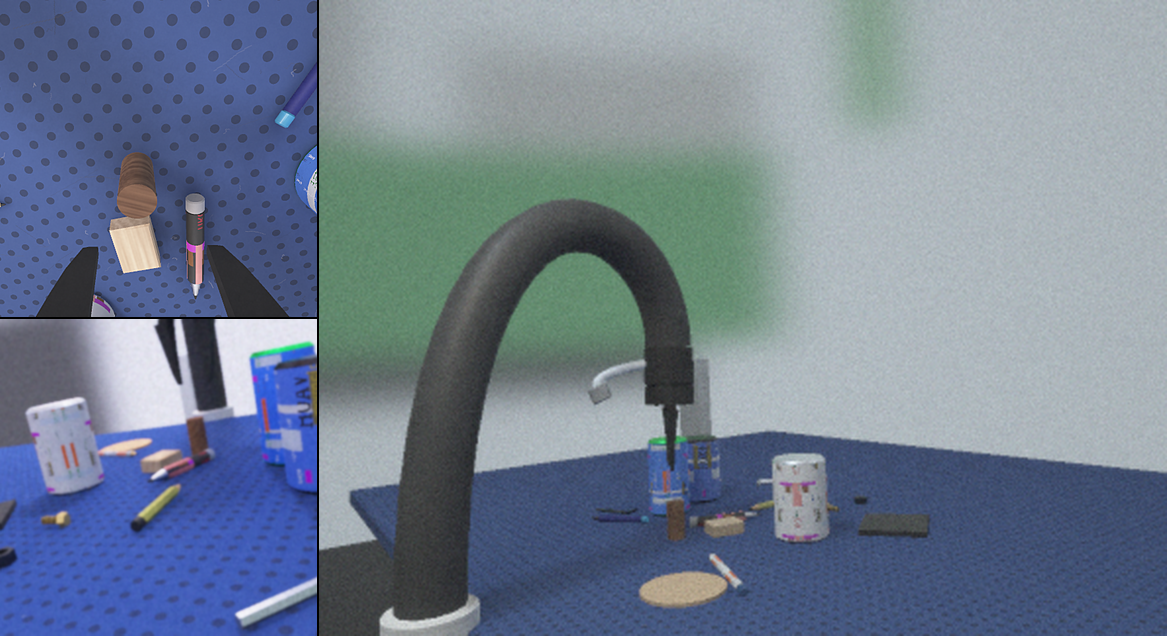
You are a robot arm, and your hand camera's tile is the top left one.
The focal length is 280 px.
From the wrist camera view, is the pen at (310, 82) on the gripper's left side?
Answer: No.
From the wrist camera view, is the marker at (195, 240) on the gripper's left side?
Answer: No.
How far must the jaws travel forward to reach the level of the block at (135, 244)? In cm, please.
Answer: Still 7.8 cm.
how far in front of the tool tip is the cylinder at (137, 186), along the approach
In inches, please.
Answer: Looks like 1.8 in.
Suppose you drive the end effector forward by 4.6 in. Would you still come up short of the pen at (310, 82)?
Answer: No.
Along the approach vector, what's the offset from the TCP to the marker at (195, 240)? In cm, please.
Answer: Around 7.9 cm to go.
